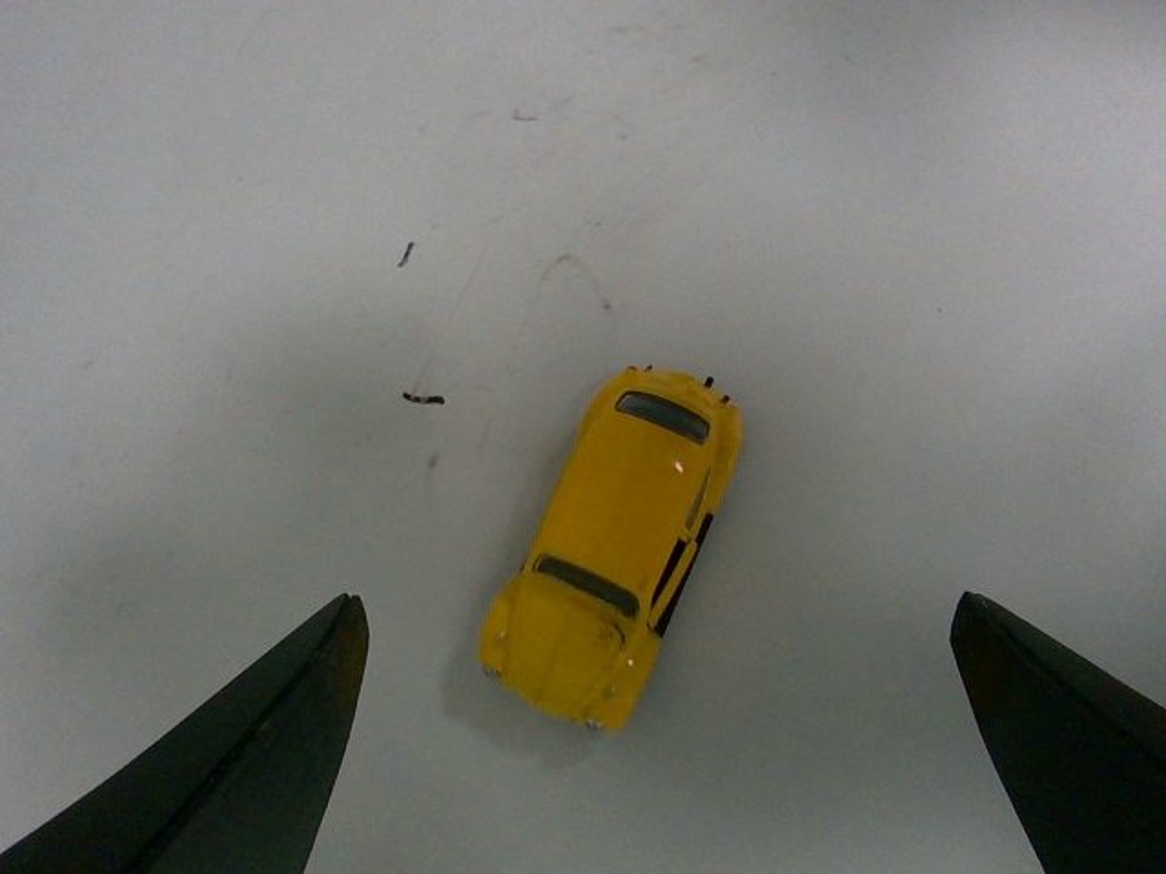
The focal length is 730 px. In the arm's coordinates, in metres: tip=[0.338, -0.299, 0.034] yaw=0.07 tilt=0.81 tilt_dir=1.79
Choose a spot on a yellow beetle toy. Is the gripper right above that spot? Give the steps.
Yellow beetle toy: pixel (618, 543)
Going straight down, the gripper lands at: (661, 624)
Offset right in the image ≈ -0.010 m
Offset up in the image ≈ 0.018 m
Image right, in the arm's axes = (cos(yaw), sin(yaw)) = (cos(0.07), sin(0.07)) = (0.998, 0.070)
Image up, in the arm's axes = (-sin(yaw), cos(yaw)) = (-0.070, 0.998)
Move = offset right * image right + offset up * image up = -0.010 * (0.998, 0.070) + 0.018 * (-0.070, 0.998) = (-0.011, 0.017) m
Target = tip + move = (0.338, -0.299) + (-0.011, 0.017) = (0.327, -0.282) m
Distance to move = sqrt((-0.011)^2 + 0.017^2) = 0.02025 m
Lined up (within 0.02 m)? 0.02025 >= 0.02, so no
